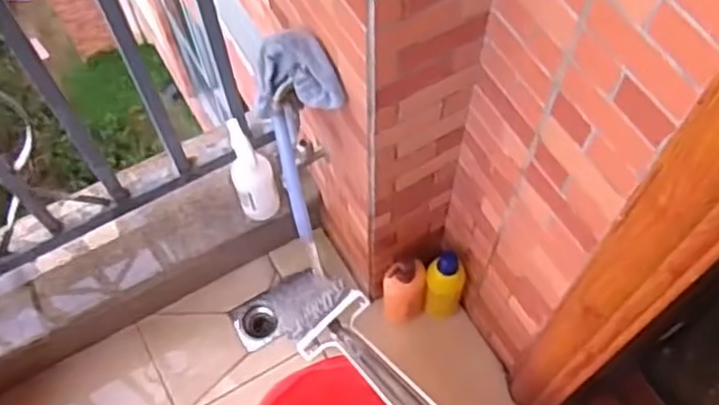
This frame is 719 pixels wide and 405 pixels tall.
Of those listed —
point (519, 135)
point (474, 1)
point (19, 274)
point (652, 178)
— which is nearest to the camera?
point (652, 178)

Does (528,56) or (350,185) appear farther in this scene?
(350,185)

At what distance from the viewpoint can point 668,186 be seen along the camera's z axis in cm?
65.7

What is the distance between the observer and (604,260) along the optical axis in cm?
83.8

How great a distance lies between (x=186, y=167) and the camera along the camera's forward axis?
4.394ft

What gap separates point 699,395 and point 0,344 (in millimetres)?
1323

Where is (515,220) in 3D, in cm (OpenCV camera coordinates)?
(22.9, 2.7, 107.3)

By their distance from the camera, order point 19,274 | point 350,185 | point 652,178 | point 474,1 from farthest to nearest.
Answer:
1. point 19,274
2. point 350,185
3. point 474,1
4. point 652,178

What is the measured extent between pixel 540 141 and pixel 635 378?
697 millimetres

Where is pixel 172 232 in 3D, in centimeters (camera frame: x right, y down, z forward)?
(-36.8, 5.9, 142.9)

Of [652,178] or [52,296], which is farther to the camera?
[52,296]

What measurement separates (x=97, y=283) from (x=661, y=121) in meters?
1.14

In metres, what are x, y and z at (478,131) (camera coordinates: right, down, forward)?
(0.171, -0.101, 1.043)

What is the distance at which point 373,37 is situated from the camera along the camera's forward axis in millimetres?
763

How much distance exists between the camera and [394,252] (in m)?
1.34

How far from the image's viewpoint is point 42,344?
1.38 m

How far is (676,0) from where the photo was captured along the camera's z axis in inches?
22.61

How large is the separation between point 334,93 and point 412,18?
18.4cm

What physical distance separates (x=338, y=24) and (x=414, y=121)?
193 mm

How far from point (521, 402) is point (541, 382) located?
136mm

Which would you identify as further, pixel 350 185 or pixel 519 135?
pixel 350 185

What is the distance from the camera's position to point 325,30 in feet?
2.92

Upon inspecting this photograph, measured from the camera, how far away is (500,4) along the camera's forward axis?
0.82m
